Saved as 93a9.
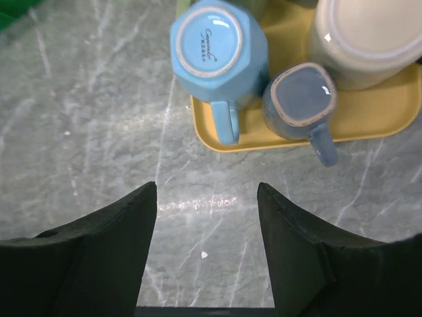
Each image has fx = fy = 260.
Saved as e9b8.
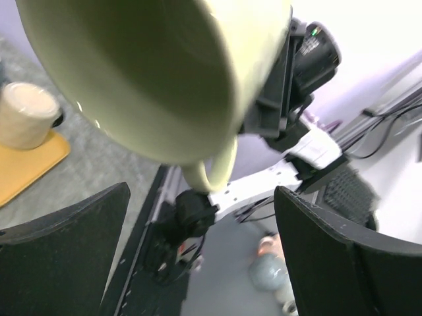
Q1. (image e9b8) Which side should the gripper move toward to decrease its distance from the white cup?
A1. left

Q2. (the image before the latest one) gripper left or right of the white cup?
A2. left

